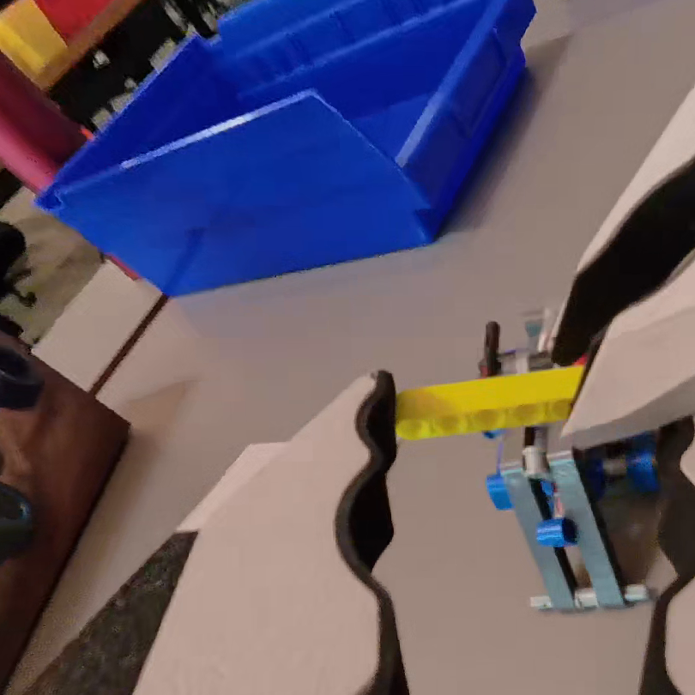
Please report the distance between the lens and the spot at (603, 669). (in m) about 0.182 meters
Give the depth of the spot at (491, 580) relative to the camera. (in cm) about 23.0 centimeters
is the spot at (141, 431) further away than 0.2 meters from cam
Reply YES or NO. YES
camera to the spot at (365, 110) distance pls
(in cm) about 61.6 centimeters
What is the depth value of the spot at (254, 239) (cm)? about 48.8 centimeters
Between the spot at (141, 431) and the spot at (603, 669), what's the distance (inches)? about 14.0 inches
